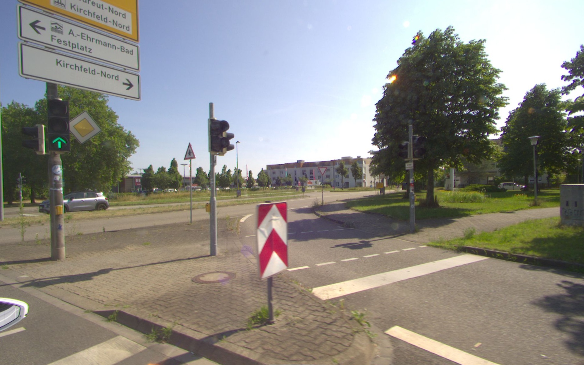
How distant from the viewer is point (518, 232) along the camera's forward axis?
338 inches

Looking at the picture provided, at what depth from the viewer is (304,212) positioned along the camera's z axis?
20254 millimetres

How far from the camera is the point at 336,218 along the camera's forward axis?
14904mm

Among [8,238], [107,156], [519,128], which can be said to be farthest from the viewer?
[107,156]

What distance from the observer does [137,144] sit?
44681 mm

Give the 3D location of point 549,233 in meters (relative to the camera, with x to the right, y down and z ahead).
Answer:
(7.17, 1.23, 8.34)

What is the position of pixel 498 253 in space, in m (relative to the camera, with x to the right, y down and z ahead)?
(4.65, 1.41, 6.72)

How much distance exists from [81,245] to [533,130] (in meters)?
40.6

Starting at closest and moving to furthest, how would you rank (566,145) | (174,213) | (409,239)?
1. (409,239)
2. (174,213)
3. (566,145)

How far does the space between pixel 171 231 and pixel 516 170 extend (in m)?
37.3

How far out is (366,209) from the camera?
17915mm

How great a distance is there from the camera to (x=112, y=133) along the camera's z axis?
4322 cm

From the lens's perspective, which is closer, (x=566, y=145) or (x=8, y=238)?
(x=8, y=238)

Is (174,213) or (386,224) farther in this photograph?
(174,213)

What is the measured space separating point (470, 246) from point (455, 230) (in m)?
3.13

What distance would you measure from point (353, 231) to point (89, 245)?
8444 millimetres

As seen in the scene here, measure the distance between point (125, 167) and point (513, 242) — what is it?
4746 cm

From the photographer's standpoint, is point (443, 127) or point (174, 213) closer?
point (443, 127)

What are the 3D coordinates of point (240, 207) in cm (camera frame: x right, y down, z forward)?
(-443, 158, 2552)

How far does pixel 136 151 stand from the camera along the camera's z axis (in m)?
44.3

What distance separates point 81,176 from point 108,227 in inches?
1306

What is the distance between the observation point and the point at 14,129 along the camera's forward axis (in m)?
35.7

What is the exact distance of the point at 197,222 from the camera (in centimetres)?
1378
